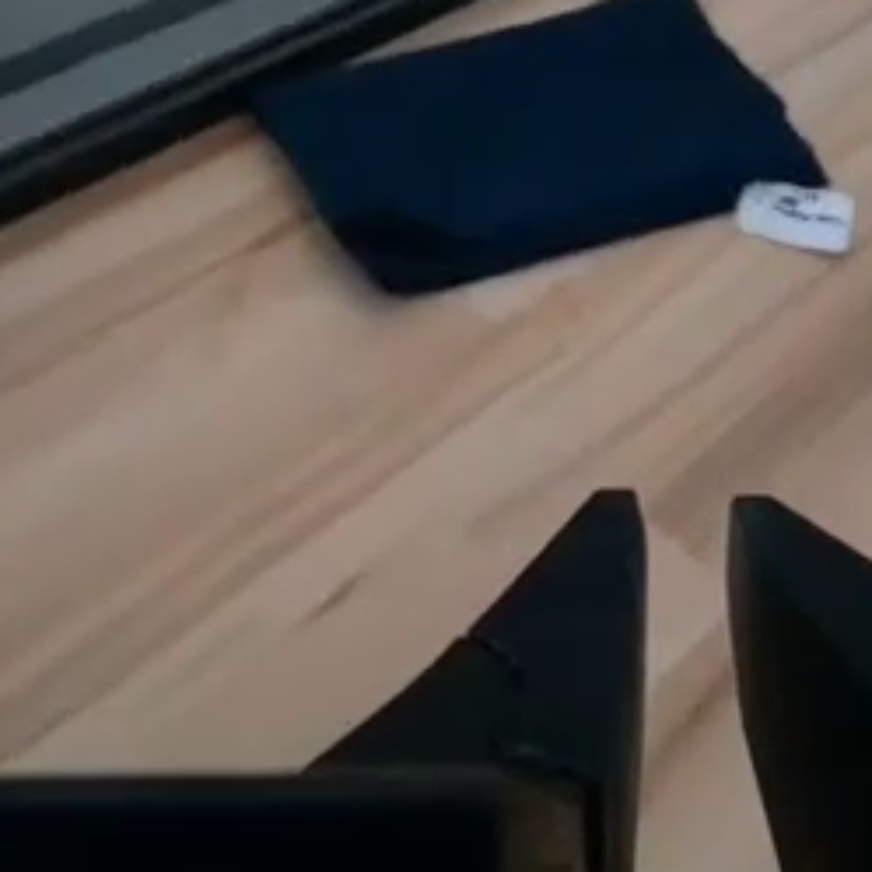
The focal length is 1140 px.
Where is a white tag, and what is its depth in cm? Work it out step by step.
Position in the image: (803, 218)
Edges: (741, 207), (852, 225)
Apparent size = √((852 - 741)² + (225 - 207)²) = 112 px
Actual size ≈ 5.1 cm
Depth = focal length × actual size / apparent size = 1140 × 5.1 / 112 = 51.9 cm
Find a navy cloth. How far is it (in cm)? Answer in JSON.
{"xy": [530, 141], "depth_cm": 50.1}
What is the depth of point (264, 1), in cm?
189.5
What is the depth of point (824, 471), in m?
0.437
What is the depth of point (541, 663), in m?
0.070
